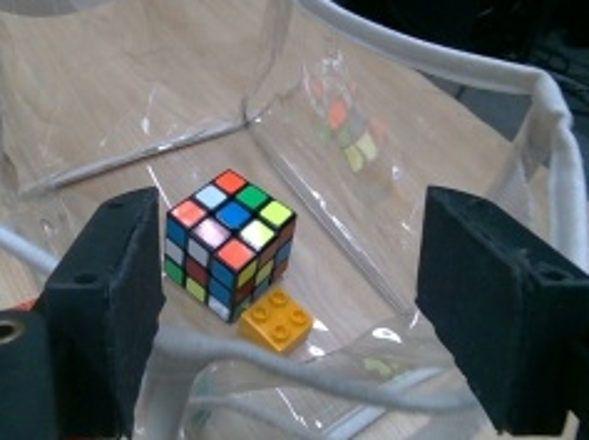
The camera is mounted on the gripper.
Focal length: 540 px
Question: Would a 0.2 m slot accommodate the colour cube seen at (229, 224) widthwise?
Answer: yes

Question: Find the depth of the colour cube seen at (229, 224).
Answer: 0.303 m

